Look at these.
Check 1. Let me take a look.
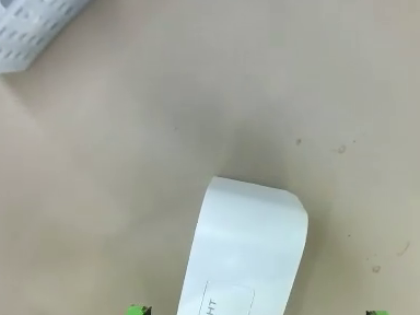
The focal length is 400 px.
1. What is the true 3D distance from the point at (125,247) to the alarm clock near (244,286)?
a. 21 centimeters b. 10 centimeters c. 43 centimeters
b. 10 centimeters
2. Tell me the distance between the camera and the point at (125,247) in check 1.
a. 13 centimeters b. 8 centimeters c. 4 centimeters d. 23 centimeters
d. 23 centimeters
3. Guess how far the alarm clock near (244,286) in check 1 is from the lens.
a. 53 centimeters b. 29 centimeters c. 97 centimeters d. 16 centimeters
d. 16 centimeters
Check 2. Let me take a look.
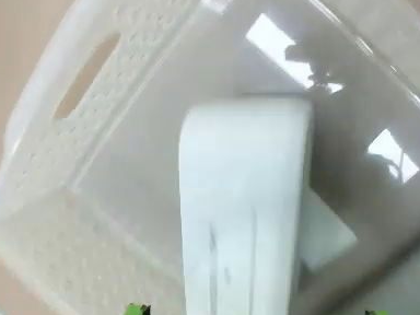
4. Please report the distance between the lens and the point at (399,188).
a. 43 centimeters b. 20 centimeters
b. 20 centimeters
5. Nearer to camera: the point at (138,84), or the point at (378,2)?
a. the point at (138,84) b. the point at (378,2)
b. the point at (378,2)
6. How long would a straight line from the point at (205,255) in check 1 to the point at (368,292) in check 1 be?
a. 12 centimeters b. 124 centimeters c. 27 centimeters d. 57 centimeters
a. 12 centimeters
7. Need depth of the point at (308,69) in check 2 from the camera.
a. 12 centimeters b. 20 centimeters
b. 20 centimeters
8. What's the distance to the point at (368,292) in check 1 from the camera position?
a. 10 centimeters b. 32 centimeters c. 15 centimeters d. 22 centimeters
d. 22 centimeters
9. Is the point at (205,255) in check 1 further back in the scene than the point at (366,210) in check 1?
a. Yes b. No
b. No
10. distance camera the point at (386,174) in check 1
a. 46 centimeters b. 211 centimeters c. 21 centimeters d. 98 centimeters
c. 21 centimeters
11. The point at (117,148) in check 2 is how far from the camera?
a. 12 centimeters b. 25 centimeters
b. 25 centimeters
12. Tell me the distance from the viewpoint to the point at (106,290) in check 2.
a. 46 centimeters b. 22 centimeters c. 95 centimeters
b. 22 centimeters
